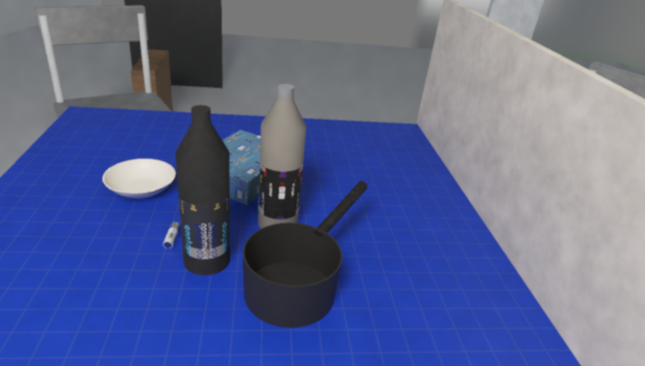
<question>Find the depth of the pot at (294,266).</question>
<answer>roughly 35.0 inches</answer>
<question>How long would a straight line from the pot at (294,266) to the bowl at (139,178) be?</question>
<answer>roughly 18.7 inches</answer>
<question>Estimate depth: the bowl at (139,178).</question>
<answer>roughly 43.4 inches</answer>
